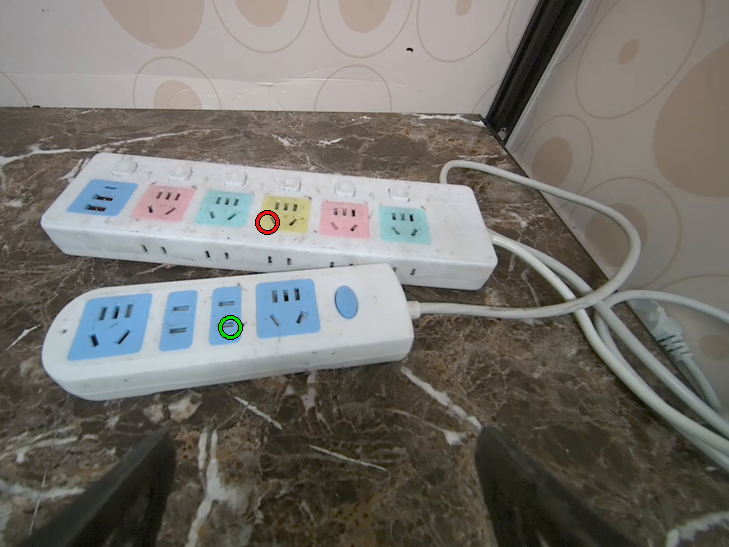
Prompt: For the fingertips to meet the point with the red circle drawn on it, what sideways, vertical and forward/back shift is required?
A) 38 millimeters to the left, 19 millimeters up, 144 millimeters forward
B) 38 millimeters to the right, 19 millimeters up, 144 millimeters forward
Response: A) 38 millimeters to the left, 19 millimeters up, 144 millimeters forward

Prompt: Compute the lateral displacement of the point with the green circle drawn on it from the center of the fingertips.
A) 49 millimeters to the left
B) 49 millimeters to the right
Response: A) 49 millimeters to the left

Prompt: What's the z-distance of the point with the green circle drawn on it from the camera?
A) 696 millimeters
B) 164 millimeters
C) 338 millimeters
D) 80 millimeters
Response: B) 164 millimeters

